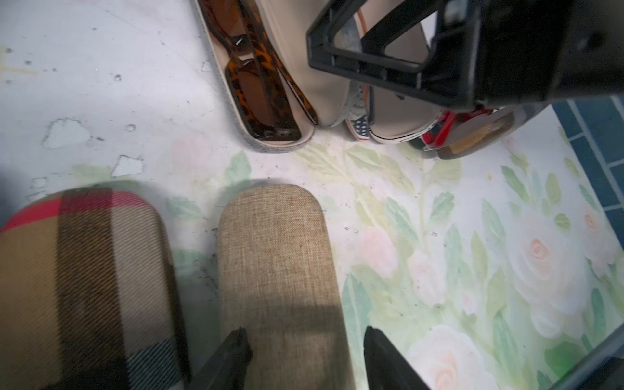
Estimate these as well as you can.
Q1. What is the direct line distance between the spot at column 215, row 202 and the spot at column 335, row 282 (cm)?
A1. 9.0 cm.

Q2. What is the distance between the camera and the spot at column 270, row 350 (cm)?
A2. 9.7 cm.

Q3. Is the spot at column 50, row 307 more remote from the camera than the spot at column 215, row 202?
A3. No.

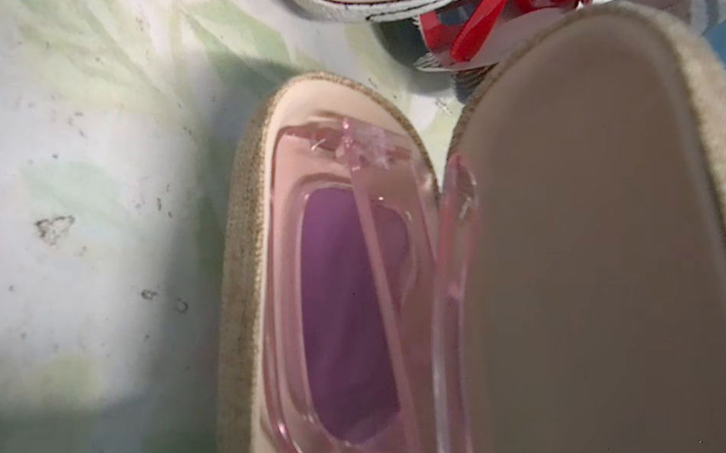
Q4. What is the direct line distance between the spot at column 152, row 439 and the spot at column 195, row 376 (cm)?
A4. 1.4 cm.

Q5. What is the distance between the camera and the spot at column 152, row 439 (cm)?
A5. 9.3 cm.

